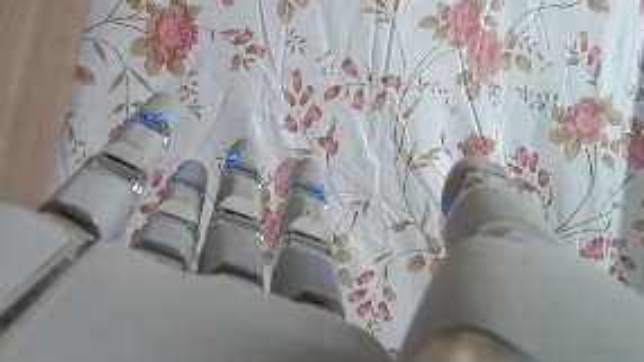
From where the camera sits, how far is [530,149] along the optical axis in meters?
0.68

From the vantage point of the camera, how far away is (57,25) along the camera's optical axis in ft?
1.26

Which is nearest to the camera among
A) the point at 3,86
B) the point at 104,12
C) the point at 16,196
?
the point at 3,86

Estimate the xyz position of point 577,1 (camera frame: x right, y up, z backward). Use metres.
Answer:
(0.318, 0.214, -0.689)

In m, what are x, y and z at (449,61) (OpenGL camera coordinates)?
(0.150, 0.137, -0.640)

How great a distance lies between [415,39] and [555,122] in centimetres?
21.1

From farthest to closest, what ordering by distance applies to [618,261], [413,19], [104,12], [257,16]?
[618,261], [413,19], [257,16], [104,12]

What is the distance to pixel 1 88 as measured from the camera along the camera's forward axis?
289 millimetres

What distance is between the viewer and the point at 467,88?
2.127ft

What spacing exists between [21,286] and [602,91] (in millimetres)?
760

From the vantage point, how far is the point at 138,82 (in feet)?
1.69

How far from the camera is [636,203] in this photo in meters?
0.74

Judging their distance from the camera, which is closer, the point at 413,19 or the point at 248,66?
the point at 248,66

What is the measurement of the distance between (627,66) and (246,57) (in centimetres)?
50.3

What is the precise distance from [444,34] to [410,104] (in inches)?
3.61

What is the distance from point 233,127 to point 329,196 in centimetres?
13.7

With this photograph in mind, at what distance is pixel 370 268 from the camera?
2.014 feet

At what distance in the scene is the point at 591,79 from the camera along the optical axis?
69.6 cm

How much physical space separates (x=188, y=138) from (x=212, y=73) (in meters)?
0.07

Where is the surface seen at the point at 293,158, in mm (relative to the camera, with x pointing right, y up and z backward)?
(-36, 25, -578)

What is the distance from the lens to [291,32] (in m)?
0.57

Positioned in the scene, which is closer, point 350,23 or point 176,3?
point 176,3

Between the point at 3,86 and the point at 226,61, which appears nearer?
the point at 3,86
